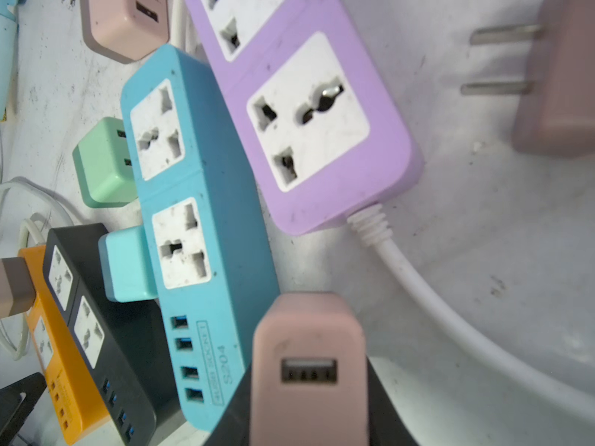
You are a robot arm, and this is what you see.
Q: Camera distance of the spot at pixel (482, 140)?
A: The depth is 7.8 centimeters.
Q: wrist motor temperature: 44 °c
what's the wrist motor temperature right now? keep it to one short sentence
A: the wrist motor is at 44 °c.
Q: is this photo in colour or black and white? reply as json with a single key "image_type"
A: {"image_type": "colour"}
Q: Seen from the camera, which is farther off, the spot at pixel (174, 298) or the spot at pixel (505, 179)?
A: The spot at pixel (174, 298) lies farther out.
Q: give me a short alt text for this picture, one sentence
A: colourful power strips and small plug adapters scattered on a pale surface, seen from a robot's gripper camera.
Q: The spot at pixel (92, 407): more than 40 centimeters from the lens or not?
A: Nope
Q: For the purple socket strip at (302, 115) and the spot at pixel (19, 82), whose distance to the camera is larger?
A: The spot at pixel (19, 82) is the farther one.
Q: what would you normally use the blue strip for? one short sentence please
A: it's normally used to plug in and power several electrical devices at once.
